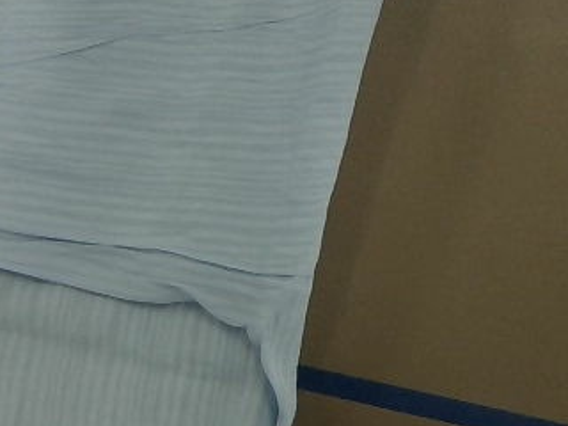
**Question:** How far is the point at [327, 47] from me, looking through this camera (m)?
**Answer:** That's 0.331 m.

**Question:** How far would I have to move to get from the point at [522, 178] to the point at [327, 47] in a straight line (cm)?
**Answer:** Roughly 9.8 cm.

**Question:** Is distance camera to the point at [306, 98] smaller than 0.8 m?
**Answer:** Yes

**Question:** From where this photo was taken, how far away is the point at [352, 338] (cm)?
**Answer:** It's roughly 34.1 cm from the lens.

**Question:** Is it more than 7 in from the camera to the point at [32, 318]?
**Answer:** Yes

